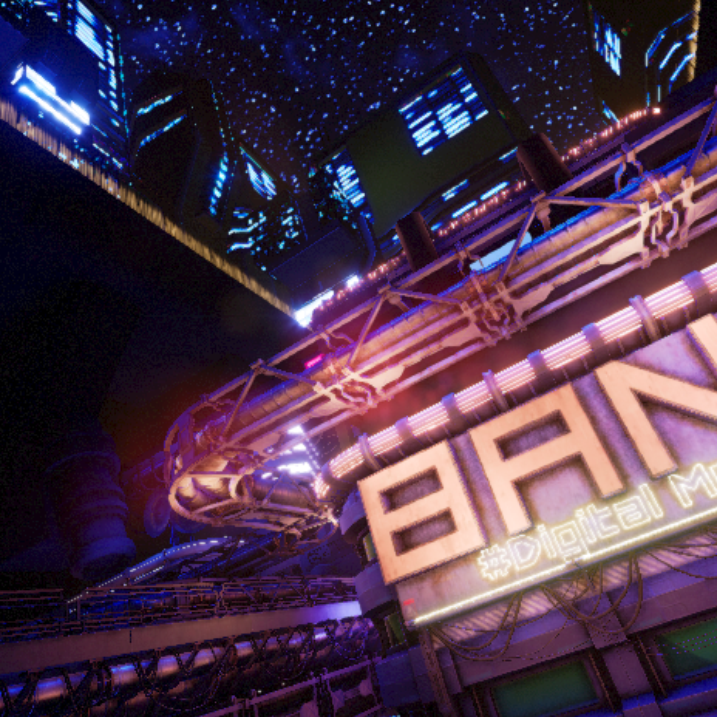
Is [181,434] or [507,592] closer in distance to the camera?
[507,592]

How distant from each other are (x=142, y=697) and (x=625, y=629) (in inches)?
592

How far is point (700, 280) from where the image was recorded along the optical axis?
13534 mm

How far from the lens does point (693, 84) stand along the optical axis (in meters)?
51.7

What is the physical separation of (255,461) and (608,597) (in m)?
12.4

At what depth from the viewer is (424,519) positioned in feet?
47.5

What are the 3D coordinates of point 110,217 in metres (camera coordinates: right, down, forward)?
(-31.09, -17.63, 68.96)

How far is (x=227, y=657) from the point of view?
59.2 ft

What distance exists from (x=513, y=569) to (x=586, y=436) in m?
4.28

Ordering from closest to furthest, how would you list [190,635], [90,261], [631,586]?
[631,586]
[190,635]
[90,261]

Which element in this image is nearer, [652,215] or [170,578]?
[652,215]

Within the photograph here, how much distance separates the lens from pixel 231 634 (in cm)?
1737

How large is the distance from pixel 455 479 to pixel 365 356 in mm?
4605

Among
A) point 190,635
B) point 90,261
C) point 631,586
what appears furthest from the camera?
point 90,261

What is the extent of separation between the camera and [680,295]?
13.8 metres

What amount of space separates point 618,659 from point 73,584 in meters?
73.9

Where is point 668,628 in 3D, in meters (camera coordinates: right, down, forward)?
(8.42, 7.32, 12.01)

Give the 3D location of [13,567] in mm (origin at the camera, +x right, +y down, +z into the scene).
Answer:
(-37090, 23045, 56385)

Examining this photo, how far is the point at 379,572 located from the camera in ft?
53.8

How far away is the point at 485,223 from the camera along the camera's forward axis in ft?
189

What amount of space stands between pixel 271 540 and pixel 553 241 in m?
25.1

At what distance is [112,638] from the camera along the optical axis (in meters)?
14.1

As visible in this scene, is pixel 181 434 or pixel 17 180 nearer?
pixel 181 434
